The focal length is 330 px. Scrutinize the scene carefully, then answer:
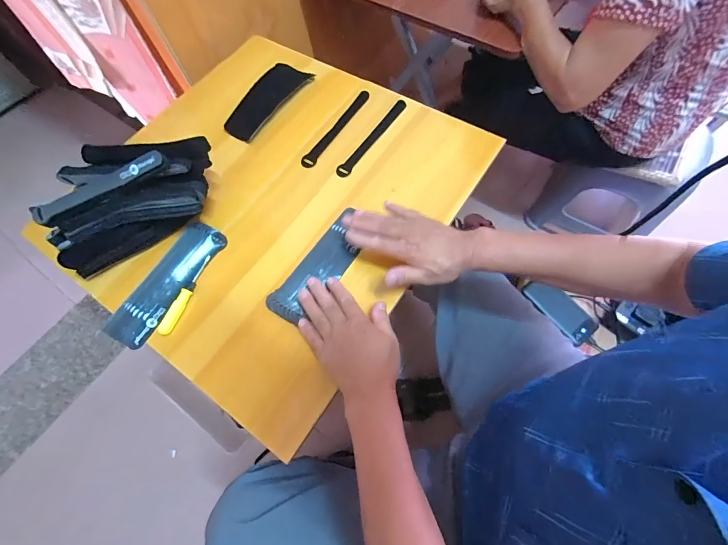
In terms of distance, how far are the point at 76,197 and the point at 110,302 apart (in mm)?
155

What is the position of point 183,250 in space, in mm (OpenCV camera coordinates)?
(-276, -33, 512)

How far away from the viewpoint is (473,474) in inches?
16.22

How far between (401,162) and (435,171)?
6.2 cm

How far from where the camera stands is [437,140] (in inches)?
23.55

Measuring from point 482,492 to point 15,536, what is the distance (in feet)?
3.861

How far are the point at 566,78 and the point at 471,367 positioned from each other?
1.662 feet

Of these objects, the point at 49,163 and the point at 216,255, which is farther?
the point at 49,163

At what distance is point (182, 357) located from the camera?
0.451 meters

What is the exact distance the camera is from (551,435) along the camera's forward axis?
0.316 m

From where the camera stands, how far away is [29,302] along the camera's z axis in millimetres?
1227

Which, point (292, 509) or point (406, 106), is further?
point (406, 106)

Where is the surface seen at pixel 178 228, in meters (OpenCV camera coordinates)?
(-0.288, -0.068, 0.518)

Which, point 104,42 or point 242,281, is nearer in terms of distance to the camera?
point 242,281

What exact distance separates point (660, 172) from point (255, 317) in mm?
890

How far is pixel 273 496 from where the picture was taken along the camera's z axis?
1.380 ft

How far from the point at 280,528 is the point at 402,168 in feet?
1.804

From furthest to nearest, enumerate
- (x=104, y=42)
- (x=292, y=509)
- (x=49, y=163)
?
(x=49, y=163)
(x=104, y=42)
(x=292, y=509)

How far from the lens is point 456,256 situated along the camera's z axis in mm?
426

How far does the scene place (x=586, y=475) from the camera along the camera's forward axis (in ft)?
0.831

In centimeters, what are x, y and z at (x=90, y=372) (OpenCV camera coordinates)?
(-79.4, 28.9, 96.8)

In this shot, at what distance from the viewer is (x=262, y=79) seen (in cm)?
66.0

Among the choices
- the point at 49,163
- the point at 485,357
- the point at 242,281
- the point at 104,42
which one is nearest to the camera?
the point at 242,281
